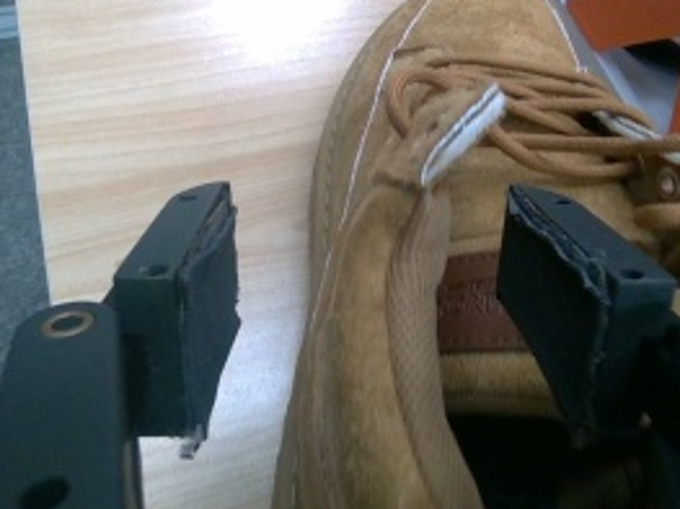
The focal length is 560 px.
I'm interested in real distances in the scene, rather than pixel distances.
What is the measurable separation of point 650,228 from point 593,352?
0.07 metres

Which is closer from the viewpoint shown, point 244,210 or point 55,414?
point 55,414

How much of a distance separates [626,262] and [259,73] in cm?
23.1

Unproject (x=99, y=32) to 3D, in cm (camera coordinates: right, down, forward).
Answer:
(-12.0, -11.1, 27.4)

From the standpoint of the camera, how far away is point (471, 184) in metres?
0.16

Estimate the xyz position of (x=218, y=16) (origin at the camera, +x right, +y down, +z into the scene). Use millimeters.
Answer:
(-64, -124, 288)

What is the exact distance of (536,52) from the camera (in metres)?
0.20

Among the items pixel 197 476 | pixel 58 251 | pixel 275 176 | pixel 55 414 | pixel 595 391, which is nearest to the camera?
pixel 55 414

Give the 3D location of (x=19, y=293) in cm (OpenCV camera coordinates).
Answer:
(-48.6, 5.8, 84.2)

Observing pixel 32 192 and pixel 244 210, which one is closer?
pixel 244 210

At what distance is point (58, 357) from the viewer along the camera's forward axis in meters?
0.07

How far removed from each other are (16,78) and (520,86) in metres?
1.06

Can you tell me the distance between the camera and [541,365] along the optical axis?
9.5 centimetres

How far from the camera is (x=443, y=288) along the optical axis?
0.467 feet

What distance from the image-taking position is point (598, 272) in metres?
0.08

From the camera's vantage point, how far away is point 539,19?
217mm

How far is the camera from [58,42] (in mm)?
269

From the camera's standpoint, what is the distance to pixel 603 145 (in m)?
0.15

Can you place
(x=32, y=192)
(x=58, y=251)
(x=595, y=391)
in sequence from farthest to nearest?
(x=32, y=192), (x=58, y=251), (x=595, y=391)

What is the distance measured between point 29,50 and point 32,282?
681mm

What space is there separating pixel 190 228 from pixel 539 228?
58 mm

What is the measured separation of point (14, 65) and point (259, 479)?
1052 millimetres

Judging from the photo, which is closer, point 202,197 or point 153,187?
point 202,197
